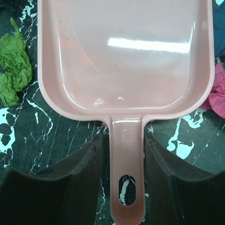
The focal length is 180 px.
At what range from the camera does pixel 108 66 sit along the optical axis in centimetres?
16.6

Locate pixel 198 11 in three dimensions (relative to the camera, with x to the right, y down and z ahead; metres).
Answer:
(0.073, -0.086, 0.150)

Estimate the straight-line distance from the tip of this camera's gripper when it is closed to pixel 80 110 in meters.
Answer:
0.044

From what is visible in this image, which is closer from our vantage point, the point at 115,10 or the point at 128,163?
the point at 128,163

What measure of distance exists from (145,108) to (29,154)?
11.9cm

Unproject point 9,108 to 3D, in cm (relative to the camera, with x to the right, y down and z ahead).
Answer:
(-10.2, -0.3, 18.8)

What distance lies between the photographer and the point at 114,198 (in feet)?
0.446

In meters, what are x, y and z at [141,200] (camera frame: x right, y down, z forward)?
(0.021, 0.065, 0.134)

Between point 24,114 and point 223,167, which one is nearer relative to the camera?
point 223,167

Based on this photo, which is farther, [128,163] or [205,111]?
[205,111]

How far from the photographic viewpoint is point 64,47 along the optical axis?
0.166 m

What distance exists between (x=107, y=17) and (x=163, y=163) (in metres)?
0.136

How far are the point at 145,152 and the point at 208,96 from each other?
0.226 feet

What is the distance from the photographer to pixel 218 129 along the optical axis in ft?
0.527

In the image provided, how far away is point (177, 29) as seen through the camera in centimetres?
15.6

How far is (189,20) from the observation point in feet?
0.506

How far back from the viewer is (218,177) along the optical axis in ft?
0.119

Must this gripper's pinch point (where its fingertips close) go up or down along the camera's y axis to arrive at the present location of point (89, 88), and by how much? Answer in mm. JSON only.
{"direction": "up", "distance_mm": 43}

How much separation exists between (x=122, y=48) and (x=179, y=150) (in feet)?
0.345

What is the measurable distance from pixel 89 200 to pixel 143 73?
0.112 meters

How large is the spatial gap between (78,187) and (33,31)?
179mm

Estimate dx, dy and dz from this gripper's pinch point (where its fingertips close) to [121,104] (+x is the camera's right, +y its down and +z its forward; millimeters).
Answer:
(-1, -29, 17)

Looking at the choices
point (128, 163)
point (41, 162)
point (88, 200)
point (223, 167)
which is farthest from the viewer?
point (41, 162)

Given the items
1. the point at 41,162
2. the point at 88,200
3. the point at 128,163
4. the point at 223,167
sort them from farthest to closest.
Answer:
the point at 41,162
the point at 223,167
the point at 128,163
the point at 88,200

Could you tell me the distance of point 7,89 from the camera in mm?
169

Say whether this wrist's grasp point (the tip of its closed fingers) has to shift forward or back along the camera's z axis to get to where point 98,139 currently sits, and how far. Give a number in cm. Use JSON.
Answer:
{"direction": "back", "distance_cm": 2.1}

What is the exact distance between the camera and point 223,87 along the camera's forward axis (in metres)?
0.137
